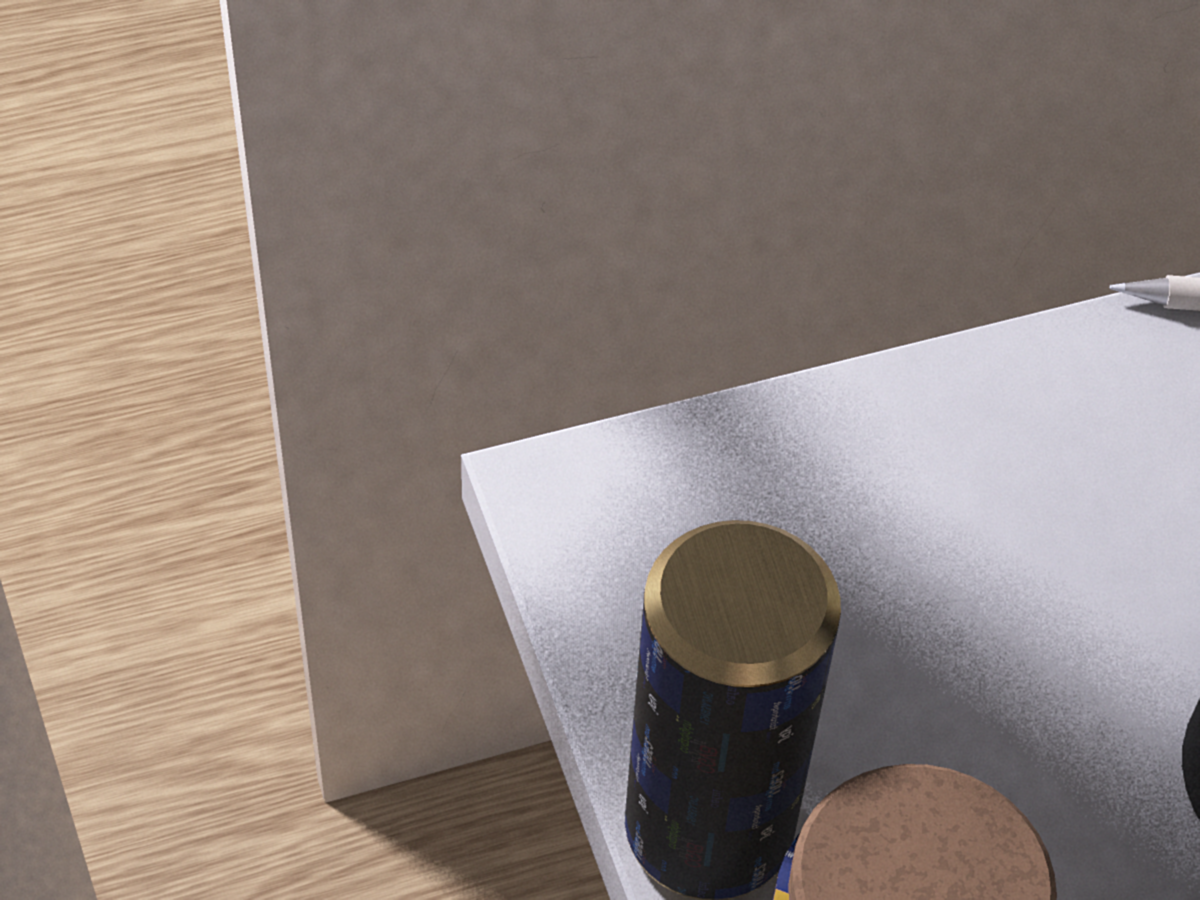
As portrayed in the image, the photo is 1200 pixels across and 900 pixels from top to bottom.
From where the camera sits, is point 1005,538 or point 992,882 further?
point 1005,538

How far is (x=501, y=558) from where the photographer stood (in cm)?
80.4

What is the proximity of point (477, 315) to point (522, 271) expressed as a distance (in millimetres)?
39

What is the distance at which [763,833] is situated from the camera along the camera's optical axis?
0.696 metres

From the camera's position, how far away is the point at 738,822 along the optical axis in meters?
0.685

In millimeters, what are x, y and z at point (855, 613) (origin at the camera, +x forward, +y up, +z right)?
(794, -55, 85)

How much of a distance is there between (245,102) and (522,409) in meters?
0.329

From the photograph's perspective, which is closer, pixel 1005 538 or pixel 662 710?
pixel 662 710

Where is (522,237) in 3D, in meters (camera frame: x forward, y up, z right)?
(1.297, 0.116, -0.042)

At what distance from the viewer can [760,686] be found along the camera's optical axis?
62.5 centimetres

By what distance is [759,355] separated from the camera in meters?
1.456

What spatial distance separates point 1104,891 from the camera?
735mm

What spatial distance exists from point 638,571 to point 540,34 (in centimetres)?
45.5

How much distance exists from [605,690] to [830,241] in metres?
0.662

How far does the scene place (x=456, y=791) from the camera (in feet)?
5.647

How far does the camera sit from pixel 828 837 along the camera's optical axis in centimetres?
61.5

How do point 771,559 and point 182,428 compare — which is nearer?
point 771,559

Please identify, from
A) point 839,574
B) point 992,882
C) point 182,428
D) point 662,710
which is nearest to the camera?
point 992,882

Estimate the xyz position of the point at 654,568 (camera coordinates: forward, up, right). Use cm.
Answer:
(64.3, -3.2, 1.5)

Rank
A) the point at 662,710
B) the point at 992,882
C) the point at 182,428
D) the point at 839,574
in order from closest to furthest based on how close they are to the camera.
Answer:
the point at 992,882, the point at 662,710, the point at 839,574, the point at 182,428

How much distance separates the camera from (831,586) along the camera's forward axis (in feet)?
2.101

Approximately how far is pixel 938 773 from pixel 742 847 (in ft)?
0.297

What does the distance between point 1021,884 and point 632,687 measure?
19.4cm
